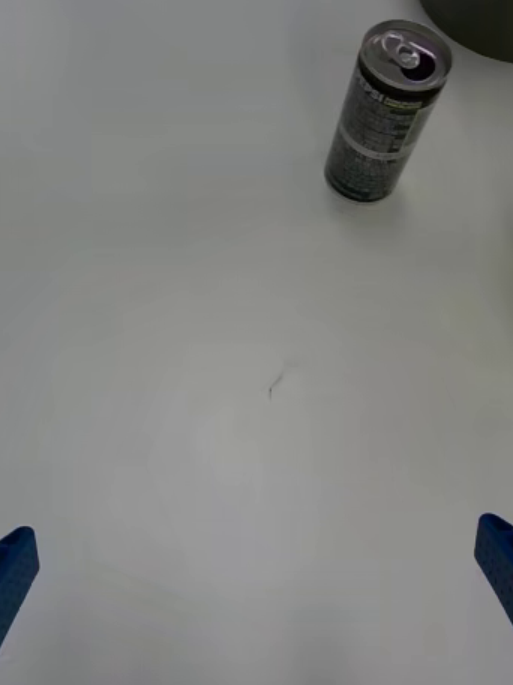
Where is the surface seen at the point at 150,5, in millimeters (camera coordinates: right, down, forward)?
(-81, -259, 461)

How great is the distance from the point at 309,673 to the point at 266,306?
0.683 ft

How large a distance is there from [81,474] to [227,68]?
0.316 m

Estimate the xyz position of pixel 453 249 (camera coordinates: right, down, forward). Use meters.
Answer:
(0.135, -0.064, 0.409)

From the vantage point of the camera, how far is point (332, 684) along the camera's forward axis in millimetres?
289

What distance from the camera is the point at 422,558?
1.057ft

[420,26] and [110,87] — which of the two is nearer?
[420,26]

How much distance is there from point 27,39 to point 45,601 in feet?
1.239

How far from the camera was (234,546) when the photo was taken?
1.011ft

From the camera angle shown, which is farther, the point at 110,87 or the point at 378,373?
the point at 110,87

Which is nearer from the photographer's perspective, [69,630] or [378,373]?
[69,630]

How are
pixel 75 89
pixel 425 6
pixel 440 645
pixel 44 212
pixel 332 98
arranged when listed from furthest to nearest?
pixel 425 6 → pixel 332 98 → pixel 75 89 → pixel 44 212 → pixel 440 645

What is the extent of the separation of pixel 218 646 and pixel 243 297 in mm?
199

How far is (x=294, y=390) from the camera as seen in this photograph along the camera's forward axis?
351 mm

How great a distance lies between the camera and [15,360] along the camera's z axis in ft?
1.081

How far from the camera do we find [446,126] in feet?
1.489

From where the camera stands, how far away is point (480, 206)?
1.398 feet

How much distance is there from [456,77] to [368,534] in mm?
366

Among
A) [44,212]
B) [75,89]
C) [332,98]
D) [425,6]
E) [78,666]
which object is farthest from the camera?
[425,6]

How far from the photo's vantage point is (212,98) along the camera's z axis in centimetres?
43.3

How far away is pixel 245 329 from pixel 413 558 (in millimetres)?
164

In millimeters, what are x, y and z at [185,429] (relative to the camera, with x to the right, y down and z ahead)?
(-40, 49, 330)

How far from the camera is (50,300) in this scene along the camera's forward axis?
1.140 ft
